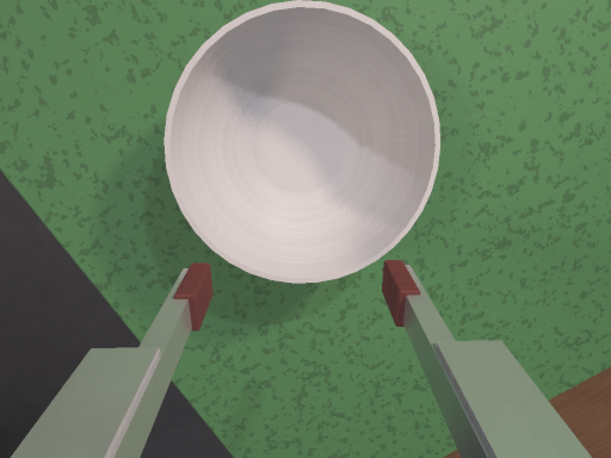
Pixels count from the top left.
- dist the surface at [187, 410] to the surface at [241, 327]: 110.8 cm
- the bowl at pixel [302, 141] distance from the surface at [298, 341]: 14.9 cm
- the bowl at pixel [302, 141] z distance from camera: 25.6 cm
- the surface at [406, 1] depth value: 24.4 cm
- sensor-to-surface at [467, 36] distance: 25.4 cm
